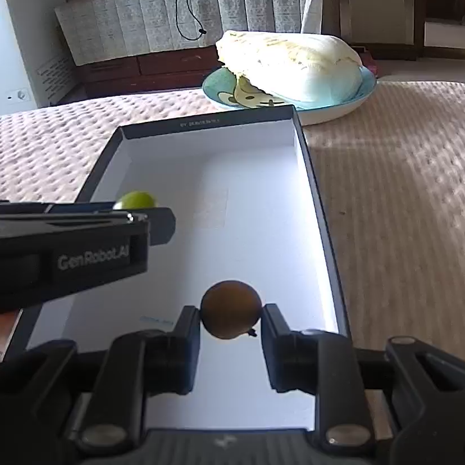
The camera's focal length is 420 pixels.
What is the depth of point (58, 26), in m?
1.843
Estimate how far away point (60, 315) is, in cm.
24.7
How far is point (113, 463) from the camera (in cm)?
4.9
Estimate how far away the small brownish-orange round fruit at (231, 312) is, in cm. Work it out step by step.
Real size ≈ 2.0 cm
Opposite edges: (231, 280), (231, 339)
Apparent size = 339 - 280 = 59 px
Depth = focal length · real size / apparent size = 420 · 2.0 / 59 = 14.2 cm
